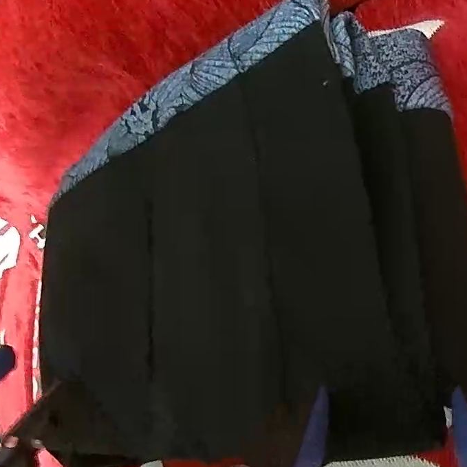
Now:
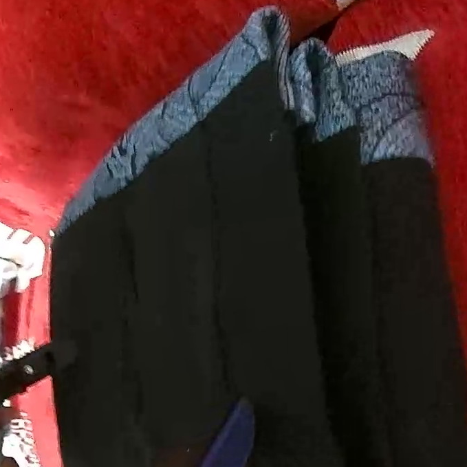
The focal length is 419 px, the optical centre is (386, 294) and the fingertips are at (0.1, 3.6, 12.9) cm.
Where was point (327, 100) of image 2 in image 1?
[363, 61]
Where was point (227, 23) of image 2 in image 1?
[263, 0]
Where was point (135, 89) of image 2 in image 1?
[160, 59]
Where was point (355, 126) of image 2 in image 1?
[389, 82]
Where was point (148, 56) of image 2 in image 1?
[179, 28]
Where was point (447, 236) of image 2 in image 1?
[466, 190]
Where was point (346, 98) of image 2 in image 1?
[379, 61]
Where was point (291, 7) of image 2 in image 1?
out of view
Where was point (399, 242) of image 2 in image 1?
[435, 186]
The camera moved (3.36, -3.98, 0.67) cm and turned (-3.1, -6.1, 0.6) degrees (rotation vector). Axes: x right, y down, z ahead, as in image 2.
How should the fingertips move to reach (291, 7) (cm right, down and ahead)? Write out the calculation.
Match in image 1: out of view, so can't triangulate
Depth by eye ≈ 16.9 cm
Right of the camera ≈ -4.7 cm
Down from the camera ≈ -14.3 cm
From the fingertips = (right, down, depth) − fingertips = (-4.7, -14.3, 16.9) − (0.1, 3.6, 12.9) = (-4.8, -17.9, 4.0) cm
Between the fingers? no
